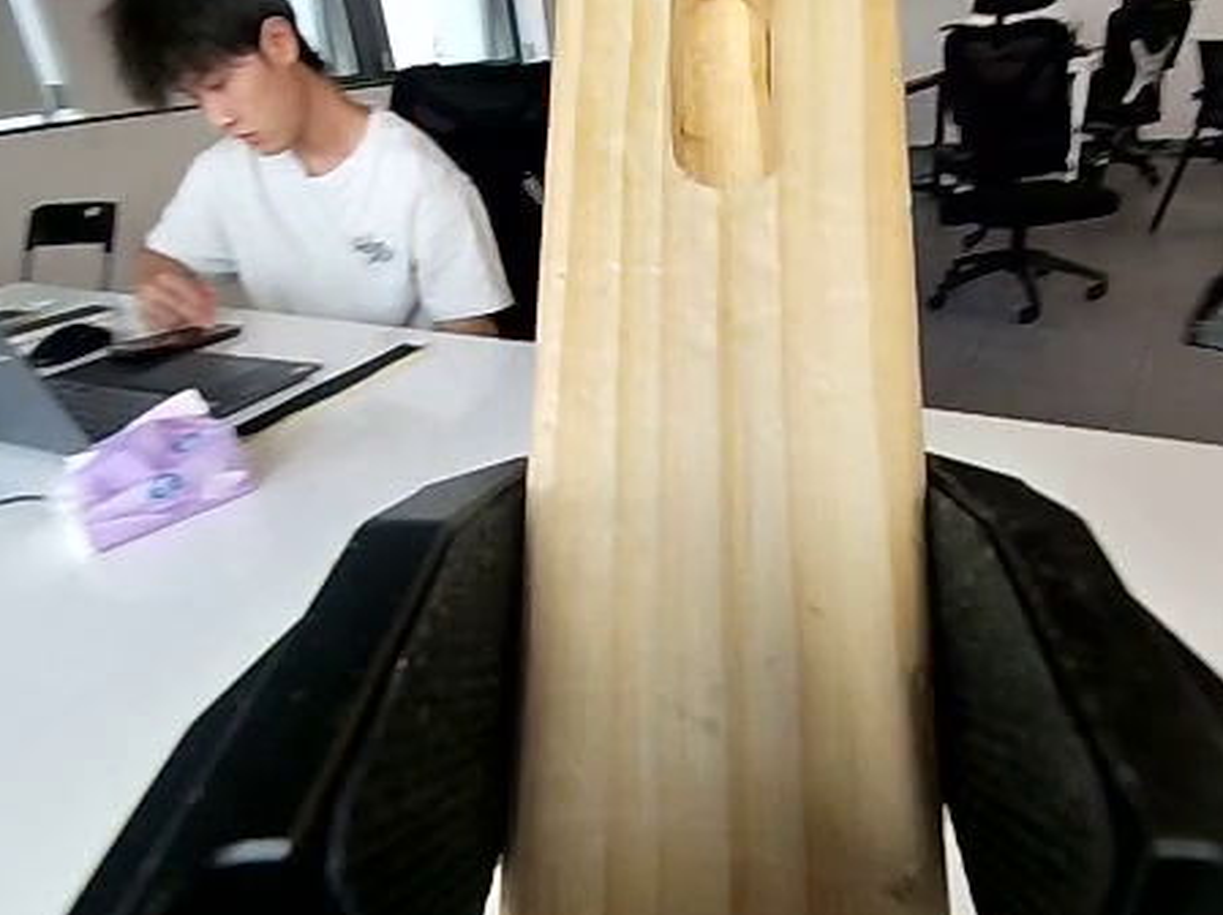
How wide is the purple tissue pack at 172,464 where the fingers would close on it in centimetres? No need to be exact.
=> 8 cm
